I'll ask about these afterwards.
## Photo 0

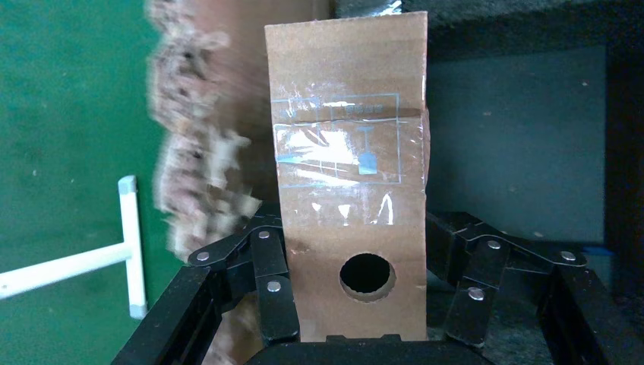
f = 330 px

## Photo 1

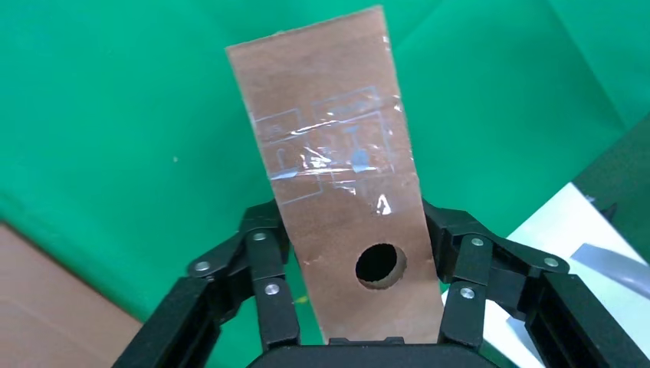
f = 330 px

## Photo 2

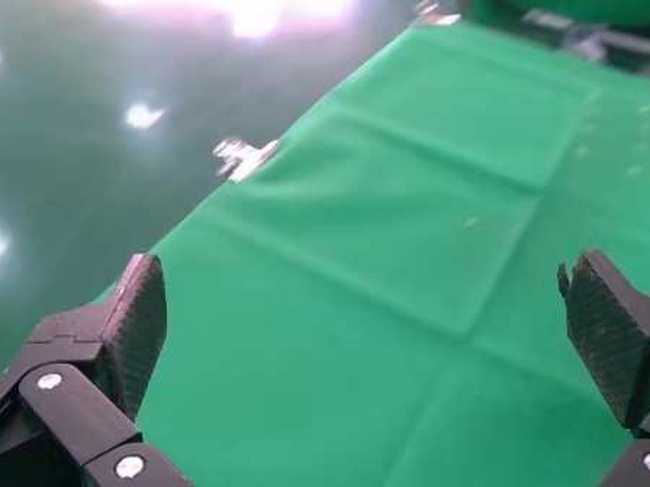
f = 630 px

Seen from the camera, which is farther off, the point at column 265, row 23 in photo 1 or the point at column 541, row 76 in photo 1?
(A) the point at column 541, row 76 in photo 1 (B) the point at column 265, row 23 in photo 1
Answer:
A
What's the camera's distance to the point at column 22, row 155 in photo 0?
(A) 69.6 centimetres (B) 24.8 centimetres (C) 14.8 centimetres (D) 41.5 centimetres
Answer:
D
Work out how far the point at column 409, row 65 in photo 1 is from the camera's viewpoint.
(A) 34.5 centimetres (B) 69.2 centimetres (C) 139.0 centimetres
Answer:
A
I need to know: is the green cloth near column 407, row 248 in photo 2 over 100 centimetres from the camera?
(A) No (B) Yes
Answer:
A
